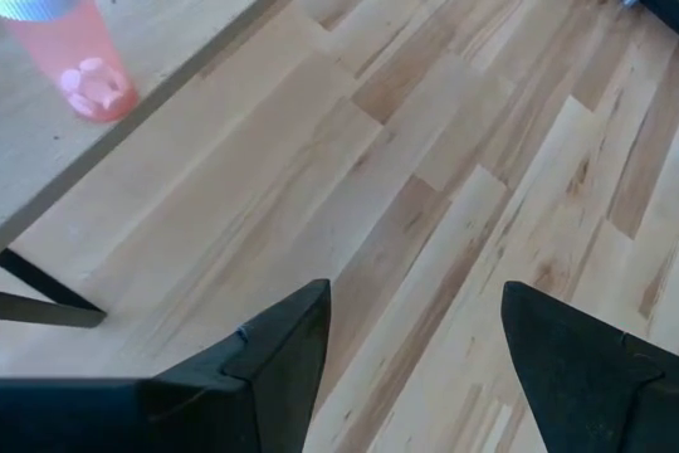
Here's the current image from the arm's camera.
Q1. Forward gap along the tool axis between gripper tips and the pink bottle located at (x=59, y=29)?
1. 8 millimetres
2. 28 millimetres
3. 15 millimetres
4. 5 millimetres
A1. 2.

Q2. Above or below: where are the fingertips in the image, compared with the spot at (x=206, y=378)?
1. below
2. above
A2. 2.

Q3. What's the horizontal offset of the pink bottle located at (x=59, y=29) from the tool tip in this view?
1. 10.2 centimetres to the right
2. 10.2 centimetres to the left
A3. 2.

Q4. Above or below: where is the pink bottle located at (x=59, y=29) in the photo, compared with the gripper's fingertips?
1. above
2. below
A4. 1.

